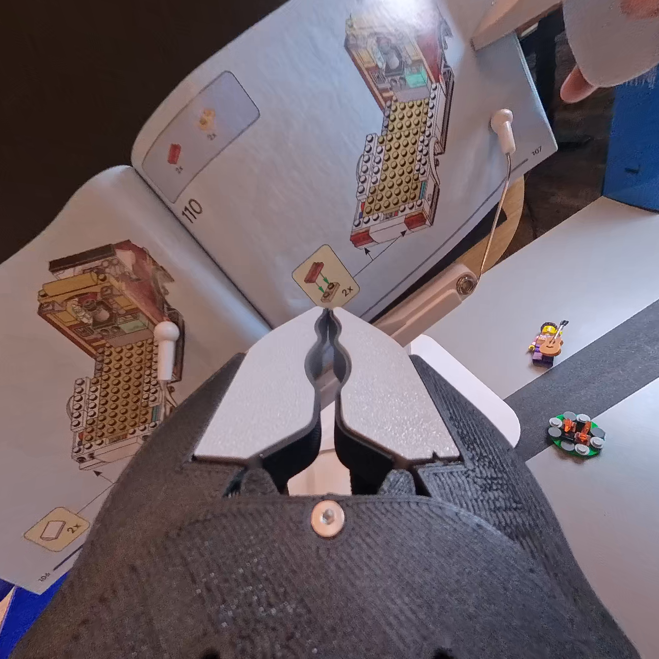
Q: Tell me the distance from the viewpoint to the spot at pixel (572, 66).
A: 219.8 centimeters
Q: From the camera's point of view, is the spot at pixel (465, 24) or the spot at pixel (24, 25) farther away?
A: The spot at pixel (465, 24)
Q: Which of these two is further from the camera: the spot at pixel (289, 106), the spot at pixel (295, 397)?
A: The spot at pixel (289, 106)
